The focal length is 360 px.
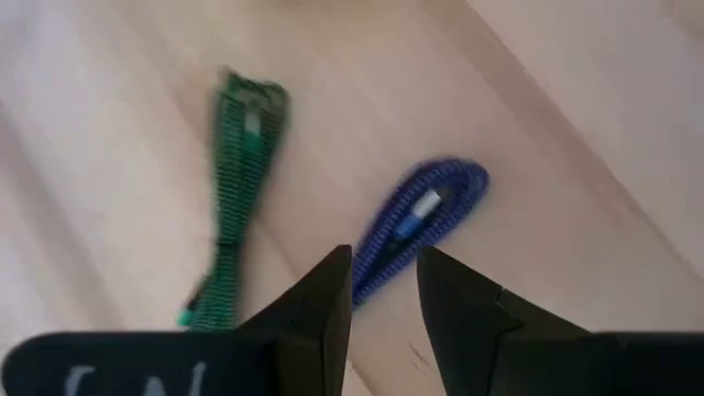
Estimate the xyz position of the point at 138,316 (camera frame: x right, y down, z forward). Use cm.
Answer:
(-13.0, 6.9, 21.1)

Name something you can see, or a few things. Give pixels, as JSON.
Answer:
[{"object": "blue cable", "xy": [418, 220]}]

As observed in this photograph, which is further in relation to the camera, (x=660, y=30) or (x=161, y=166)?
(x=161, y=166)

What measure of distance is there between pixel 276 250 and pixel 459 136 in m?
0.10

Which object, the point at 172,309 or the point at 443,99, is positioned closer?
the point at 443,99

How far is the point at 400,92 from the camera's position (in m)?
0.16

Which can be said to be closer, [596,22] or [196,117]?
[596,22]

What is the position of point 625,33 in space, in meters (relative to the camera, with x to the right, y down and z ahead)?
(0.102, -0.064, 0.134)

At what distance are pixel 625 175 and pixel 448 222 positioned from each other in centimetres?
6.9

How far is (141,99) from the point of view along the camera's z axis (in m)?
0.20

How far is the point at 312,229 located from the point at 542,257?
10.2 centimetres

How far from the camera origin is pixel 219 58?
0.19m

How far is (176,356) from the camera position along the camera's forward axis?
0.111 ft

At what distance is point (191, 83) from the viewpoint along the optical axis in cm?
19.2

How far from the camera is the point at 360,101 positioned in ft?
0.54

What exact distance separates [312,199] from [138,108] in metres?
0.12

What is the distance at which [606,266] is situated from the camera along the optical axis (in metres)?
0.14

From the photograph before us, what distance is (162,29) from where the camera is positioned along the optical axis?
19.6cm
